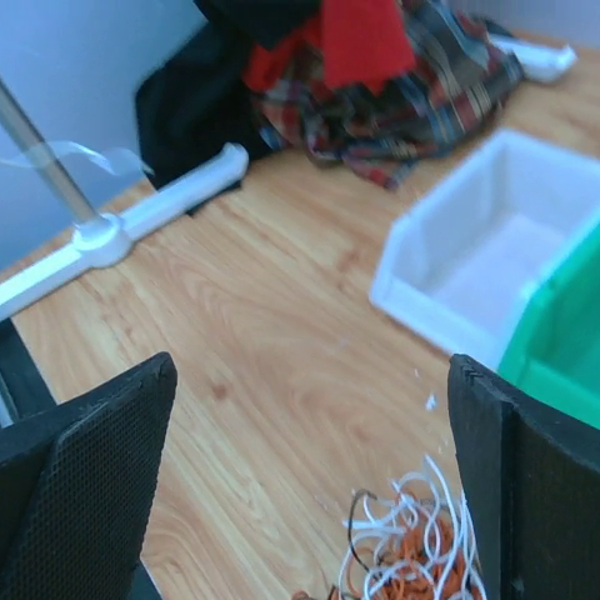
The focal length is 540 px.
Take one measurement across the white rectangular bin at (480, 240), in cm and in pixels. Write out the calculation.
Physical size ≈ 18.9 cm
Edge pixels: (416, 333), (557, 146)
Apparent size = √((557 − 416)² + (333 − 146)²) = 234 px
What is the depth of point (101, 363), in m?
0.50
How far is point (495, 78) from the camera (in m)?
0.57
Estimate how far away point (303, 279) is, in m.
0.51
